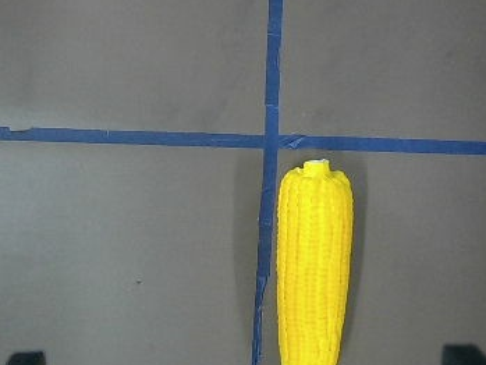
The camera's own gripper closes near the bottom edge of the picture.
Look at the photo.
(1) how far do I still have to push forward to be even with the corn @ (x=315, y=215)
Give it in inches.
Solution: Around 10.4 in.
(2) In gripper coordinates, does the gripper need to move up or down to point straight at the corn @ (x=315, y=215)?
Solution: Down.
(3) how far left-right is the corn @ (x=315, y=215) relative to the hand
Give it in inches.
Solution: Right: 2.6 in.
